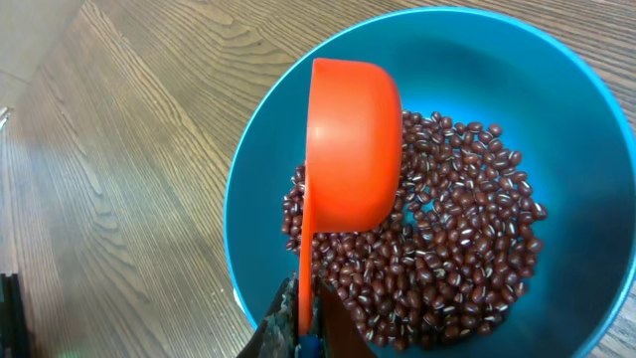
How much does the wrist need to advance for the fingertips to be even with the scoop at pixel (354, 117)? Use a full sentence.
Along the gripper's pointing direction, the scoop lies ahead of the fingertips by 2.1 centimetres.

How should I move — left/right, up/down — so the gripper aims at the scoop? Use a full sentence.
In its own frame, the gripper should go toward the scoop by 1.1 centimetres right and 4.8 centimetres up.

State the distance between the gripper fingertips and the bowl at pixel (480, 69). Use a full sentence.
The distance from the fingertips to the bowl is 13.2 centimetres.

